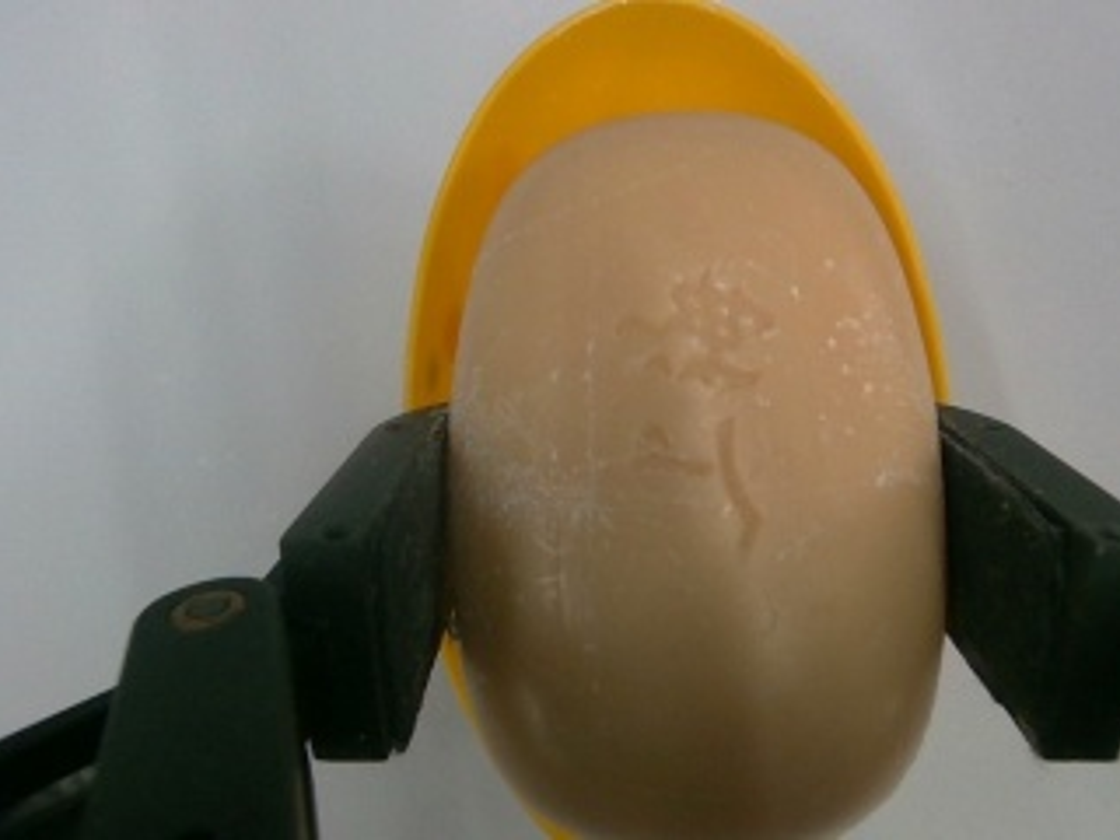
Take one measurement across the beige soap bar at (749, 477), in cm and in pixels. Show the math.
Actual span ≈ 5.3 cm
Endpoints: (453, 477), (939, 477)
Apparent span = 939 - 453 = 486 px
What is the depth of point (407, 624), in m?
0.075
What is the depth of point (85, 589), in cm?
16.0
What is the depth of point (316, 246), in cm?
16.7
